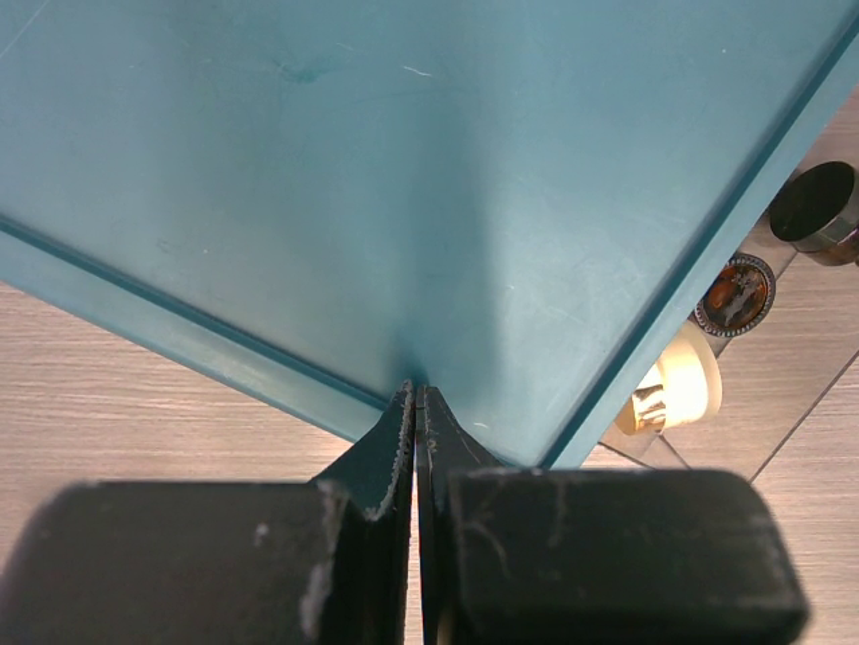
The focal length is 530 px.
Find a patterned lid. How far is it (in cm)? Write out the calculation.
Position in the image: (736, 294)
Edge pixels: (713, 336), (766, 262)
Span in pixels = sqrt((766 - 713)^2 + (336 - 262)^2) = 91 px
Physical span: about 4.5 cm
Distance from the camera = focal length * physical span / span in pixels = 530 * 4.5 / 91 = 26.2 cm
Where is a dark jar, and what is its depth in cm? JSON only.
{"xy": [815, 204], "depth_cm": 27.0}
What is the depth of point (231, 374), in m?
0.146
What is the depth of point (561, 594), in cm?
3.0
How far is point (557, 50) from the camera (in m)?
0.126
